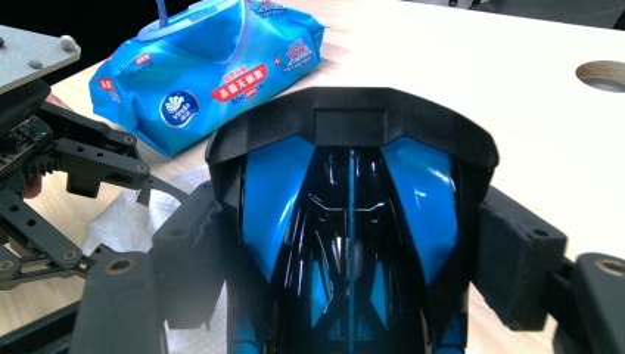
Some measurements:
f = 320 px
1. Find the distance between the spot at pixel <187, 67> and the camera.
0.277 meters
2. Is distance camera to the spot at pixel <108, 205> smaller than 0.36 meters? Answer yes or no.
yes
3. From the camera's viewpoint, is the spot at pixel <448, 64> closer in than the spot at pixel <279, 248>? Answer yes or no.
no
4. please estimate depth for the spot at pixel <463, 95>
0.281 meters
